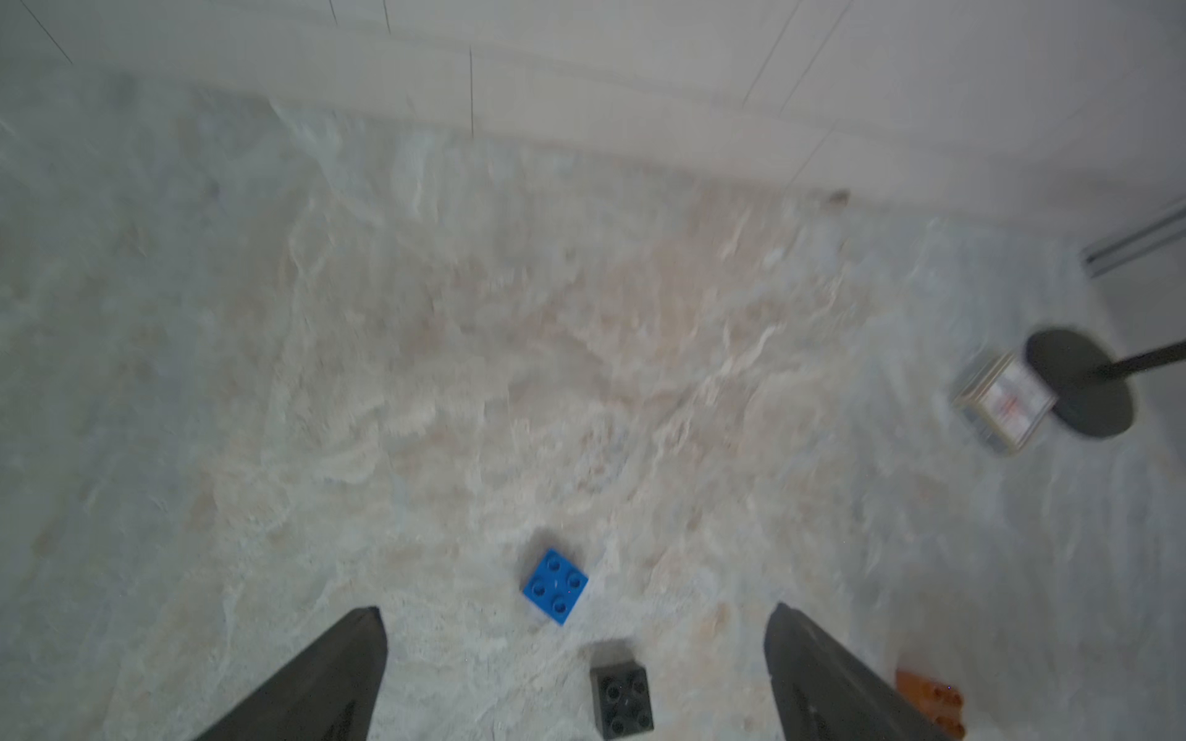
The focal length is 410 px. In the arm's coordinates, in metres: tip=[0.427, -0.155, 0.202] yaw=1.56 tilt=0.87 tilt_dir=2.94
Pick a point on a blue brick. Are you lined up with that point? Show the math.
Blue brick: at (555, 585)
Going straight down, the gripper lands at: (512, 589)
Offset right in the image: about 0.025 m
Offset up in the image: about 0.003 m
Image right, in the arm's axes = (cos(yaw), sin(yaw)) = (cos(1.56), sin(1.56)) = (0.011, 1.000)
Image up, in the arm's axes = (-sin(yaw), cos(yaw)) = (-1.000, 0.011)
Move = offset right * image right + offset up * image up = 0.025 * (0.011, 1.000) + 0.003 * (-1.000, 0.011) = (-0.003, 0.025) m
Target = tip + move = (0.427, -0.155) + (-0.003, 0.025) = (0.424, -0.130) m
Distance to move = sqrt((-0.003)^2 + 0.025^2) = 0.025 m
Lined up (within 0.02 m)? 0.025 >= 0.02, so no
